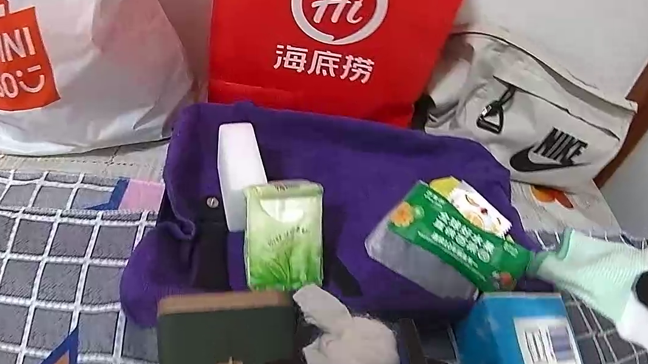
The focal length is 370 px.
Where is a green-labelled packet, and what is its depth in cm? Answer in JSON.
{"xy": [426, 221], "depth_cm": 32.3}
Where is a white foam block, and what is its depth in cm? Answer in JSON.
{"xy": [240, 163], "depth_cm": 26.8}
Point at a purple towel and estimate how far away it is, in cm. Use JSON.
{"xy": [365, 166], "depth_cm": 38.6}
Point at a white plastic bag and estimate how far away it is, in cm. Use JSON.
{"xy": [68, 45], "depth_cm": 18.2}
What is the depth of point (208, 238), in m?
0.276
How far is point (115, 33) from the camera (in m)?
0.207
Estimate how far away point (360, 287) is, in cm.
29.3
